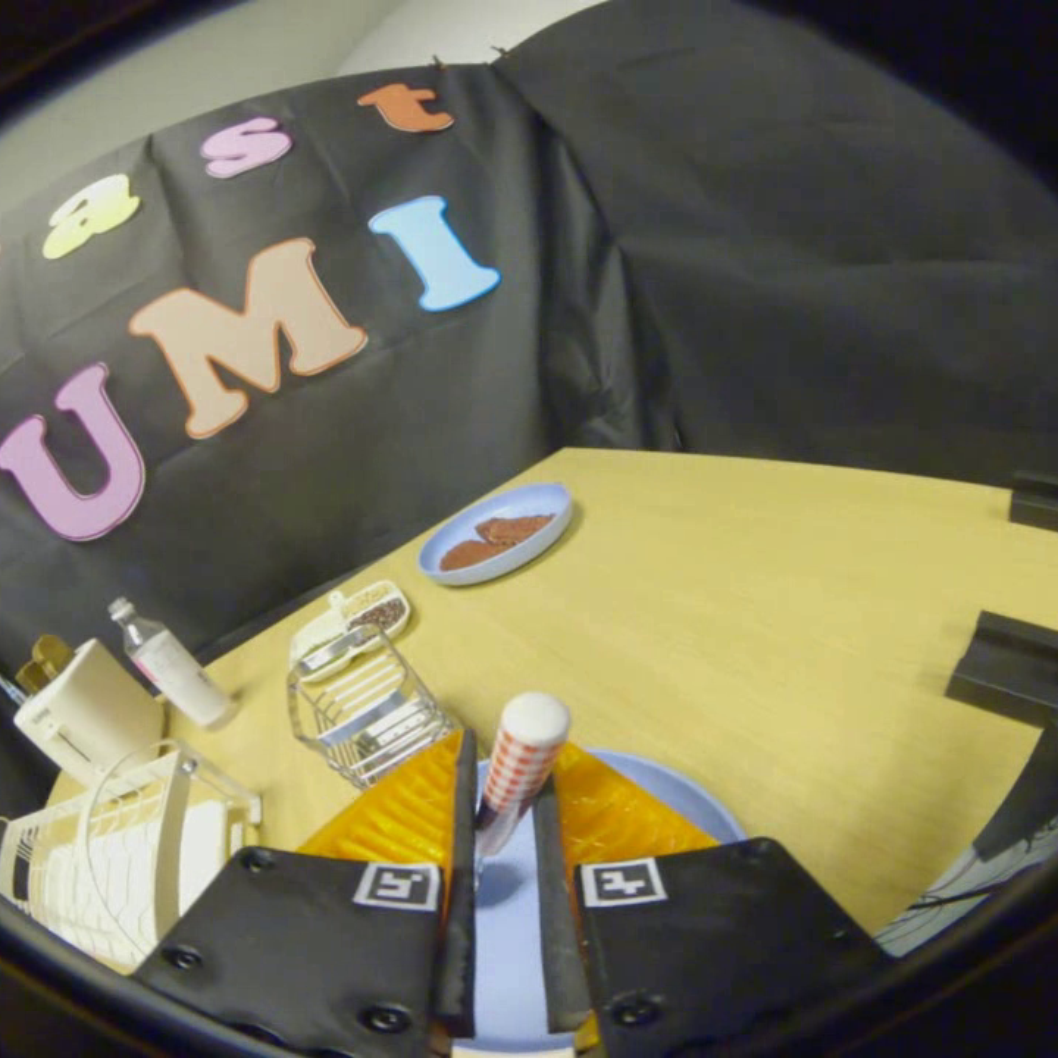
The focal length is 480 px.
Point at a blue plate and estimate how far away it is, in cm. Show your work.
Position in the image: (544, 497)
Opposite edges: (424, 572), (571, 498)
Size in pixels = sqrt((571 - 424)^2 + (572 - 498)^2) = 165 px
True size ≈ 21.0 cm
Depth = focal length * true size / size in pixels = 480 * 21.0 / 165 = 61.1 cm
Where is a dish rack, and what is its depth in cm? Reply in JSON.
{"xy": [368, 717], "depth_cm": 21.9}
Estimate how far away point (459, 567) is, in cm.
55.8
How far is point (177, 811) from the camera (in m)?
0.209
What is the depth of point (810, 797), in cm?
15.7
